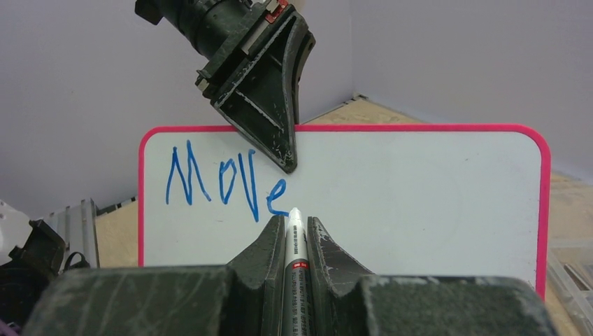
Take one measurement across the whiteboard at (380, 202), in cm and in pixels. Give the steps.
Physical span ≈ 34.1 cm
Edges: (139, 191), (546, 211)
Apparent span = √((546 − 139)² + (211 − 191)²) = 407 px
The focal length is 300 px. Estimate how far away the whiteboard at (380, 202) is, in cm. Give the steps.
Depth = focal length × physical span ÷ apparent span = 300 × 34.1 ÷ 407 = 25.1 cm
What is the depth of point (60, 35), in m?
0.503
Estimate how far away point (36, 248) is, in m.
0.353
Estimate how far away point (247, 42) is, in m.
0.229
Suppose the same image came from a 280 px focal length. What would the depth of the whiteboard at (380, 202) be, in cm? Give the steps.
Depth = focal length × physical span ÷ apparent span = 280 × 34.1 ÷ 407 = 23.5 cm
